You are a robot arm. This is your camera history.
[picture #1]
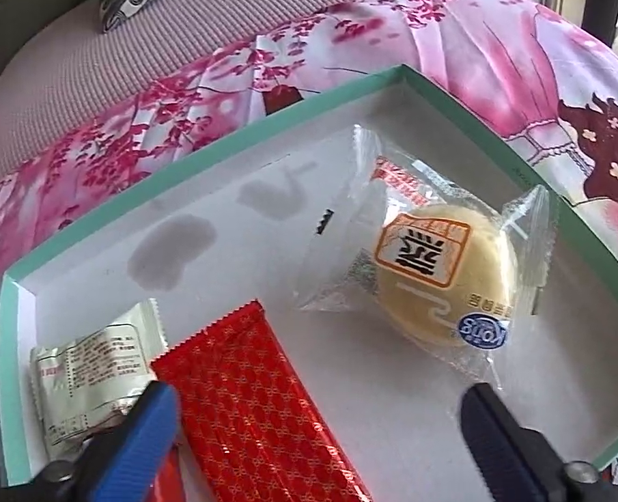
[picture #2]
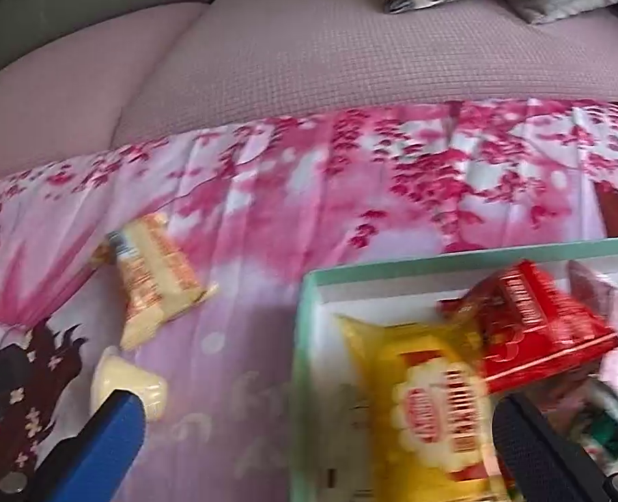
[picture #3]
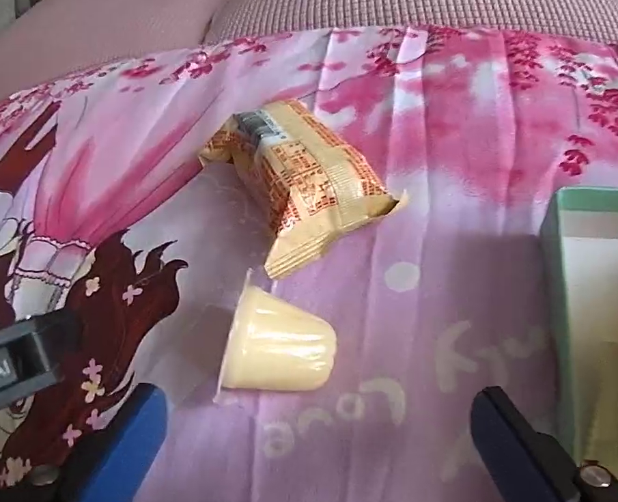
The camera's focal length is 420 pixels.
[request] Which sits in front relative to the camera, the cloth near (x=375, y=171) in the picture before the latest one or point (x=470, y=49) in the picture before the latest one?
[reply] the cloth near (x=375, y=171) in the picture before the latest one
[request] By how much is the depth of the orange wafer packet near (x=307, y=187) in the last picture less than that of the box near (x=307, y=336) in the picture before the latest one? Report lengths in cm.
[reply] 4.7 cm
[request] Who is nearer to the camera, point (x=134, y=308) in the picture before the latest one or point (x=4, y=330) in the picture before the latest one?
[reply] point (x=134, y=308) in the picture before the latest one
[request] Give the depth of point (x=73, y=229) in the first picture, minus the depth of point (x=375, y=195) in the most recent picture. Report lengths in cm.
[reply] 5.9 cm
